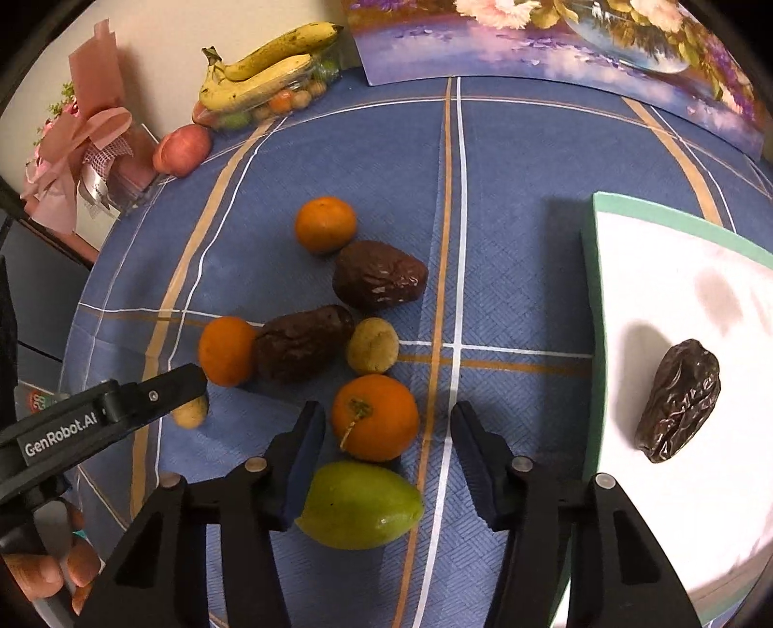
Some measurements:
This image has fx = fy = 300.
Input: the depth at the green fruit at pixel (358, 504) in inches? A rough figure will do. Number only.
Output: 4
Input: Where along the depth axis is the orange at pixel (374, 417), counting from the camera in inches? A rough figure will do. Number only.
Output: 4
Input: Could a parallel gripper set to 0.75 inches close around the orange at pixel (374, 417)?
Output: Nope.
